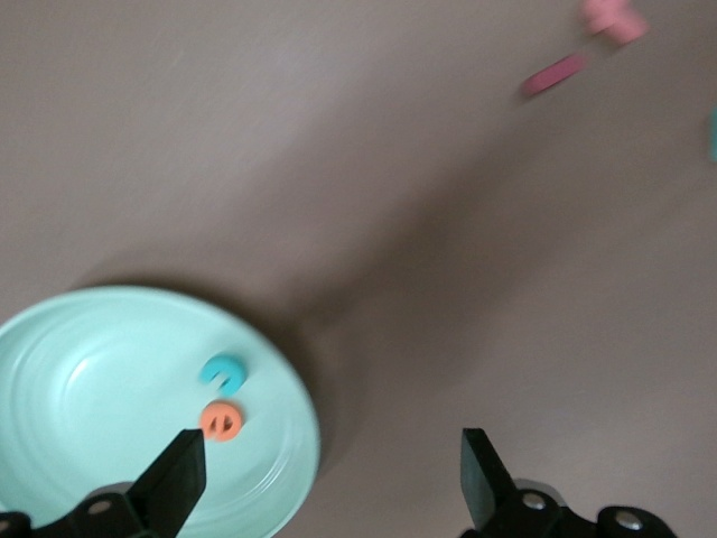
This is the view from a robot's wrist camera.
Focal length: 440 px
Operator: What's the distance between the point at (550,288) and the point at (137,182)?
A) 13.7 in
B) 6.7 in
C) 9.6 in
Robot: C
Operator: What's the depth of the point at (443,443) in this frame?
A) 24.7 in
B) 11.5 in
Robot: B
Operator: What's the camera's distance to the point at (137,182)?
A) 4.5 in
B) 9.0 in
Robot: B
Operator: What's the camera's distance to the point at (582,508)?
A) 12.5 in
B) 26.6 in
Robot: A
Operator: Camera distance of the point at (318,27)?
A) 4.4 in
B) 8.4 in
C) 15.8 in
Robot: B
Operator: Give the depth of the point at (127,480) relative to the camera.
A) 11.0 in
B) 23.8 in
Robot: A
